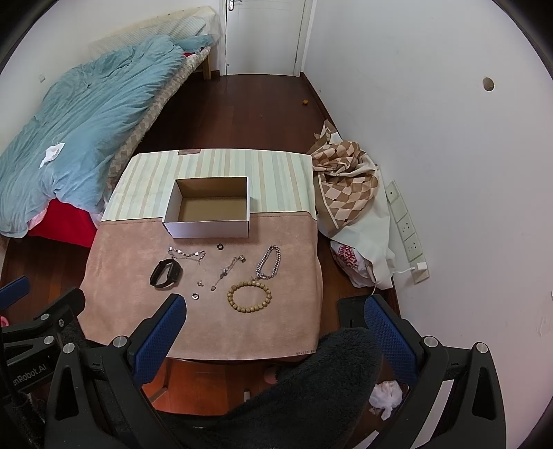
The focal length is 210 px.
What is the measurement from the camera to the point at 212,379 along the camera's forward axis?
0.652m

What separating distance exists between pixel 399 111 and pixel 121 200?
1080 mm

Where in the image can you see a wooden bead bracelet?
(250, 296)

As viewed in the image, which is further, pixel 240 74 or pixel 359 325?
pixel 240 74

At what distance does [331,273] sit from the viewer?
91.6 centimetres

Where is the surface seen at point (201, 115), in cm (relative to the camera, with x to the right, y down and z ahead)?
(-58.9, -95.8, 144.8)

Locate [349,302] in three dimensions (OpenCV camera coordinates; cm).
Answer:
(32.4, 29.2, 84.8)

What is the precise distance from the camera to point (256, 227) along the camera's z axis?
0.489 m

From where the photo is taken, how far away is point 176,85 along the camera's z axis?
971mm

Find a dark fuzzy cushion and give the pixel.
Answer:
(311, 380)

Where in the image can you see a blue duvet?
(80, 114)

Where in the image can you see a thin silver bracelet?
(181, 255)

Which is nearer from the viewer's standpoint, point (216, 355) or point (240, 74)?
point (216, 355)

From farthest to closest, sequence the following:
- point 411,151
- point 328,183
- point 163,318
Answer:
point 328,183 > point 411,151 > point 163,318

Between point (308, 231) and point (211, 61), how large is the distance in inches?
96.62

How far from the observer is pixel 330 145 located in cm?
93.6

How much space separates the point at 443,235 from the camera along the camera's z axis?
1.803 ft

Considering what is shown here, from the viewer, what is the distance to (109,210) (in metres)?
0.467

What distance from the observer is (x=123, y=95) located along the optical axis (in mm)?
583

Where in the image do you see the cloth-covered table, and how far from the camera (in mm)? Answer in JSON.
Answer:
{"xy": [121, 276], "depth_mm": 394}

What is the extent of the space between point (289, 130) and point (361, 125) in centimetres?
57.1

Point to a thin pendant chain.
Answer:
(227,268)

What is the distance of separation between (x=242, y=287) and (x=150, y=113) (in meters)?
0.891
